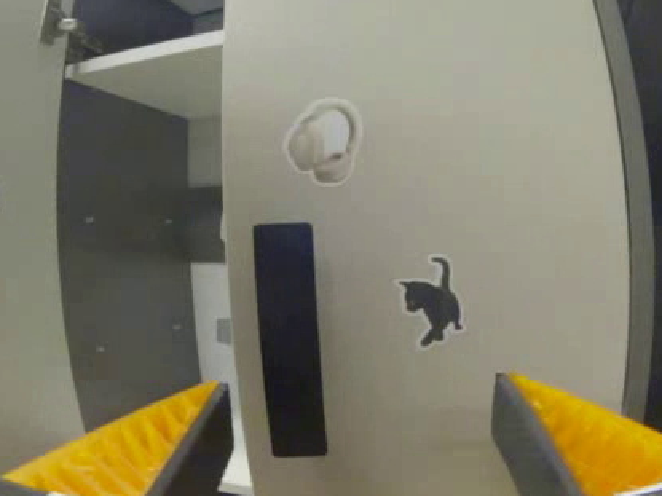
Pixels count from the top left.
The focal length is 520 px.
[INFO] pixel x=217, y=74 z-depth: 488 mm.
[INFO] pixel x=3, y=93 distance to camera: 368 mm.
[INFO] greater camera distance (pixel x=15, y=72, pixel x=219, y=327): Pixel x=219, y=327.
[INFO] less depth (pixel x=161, y=134 vs pixel x=64, y=174): Pixel x=64, y=174.
[INFO] pixel x=634, y=471 depth from viewpoint: 90 mm.
[INFO] 3D distance between pixel x=3, y=93 and pixel x=64, y=174: 118 mm.
